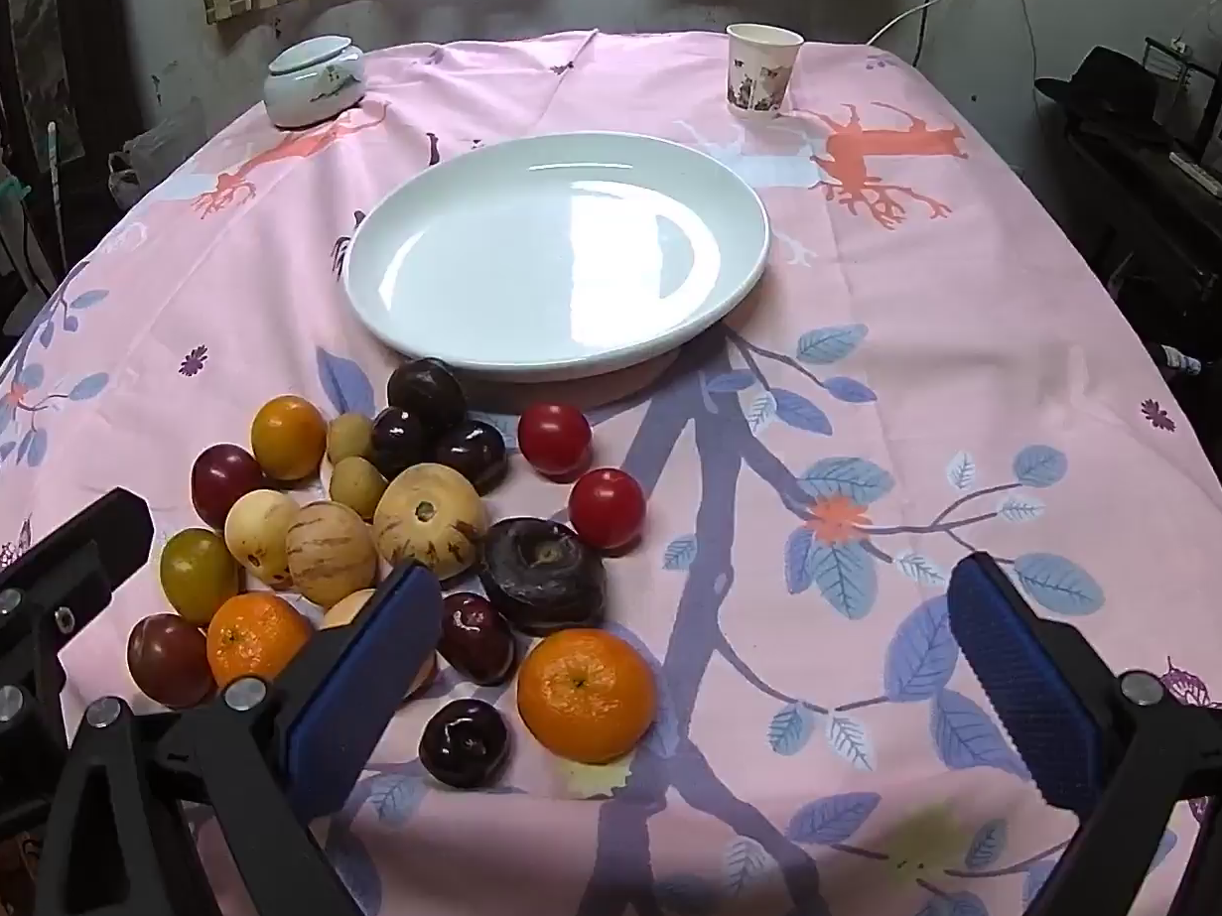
> How wide does the hand have to open to take the red tomato, in cm?
about 3.0 cm
> Which is the more distant of the pink tablecloth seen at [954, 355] and the white plate?
the white plate
> Estimate the camera's range to the red tomato. Measure in cm.
about 22.5 cm
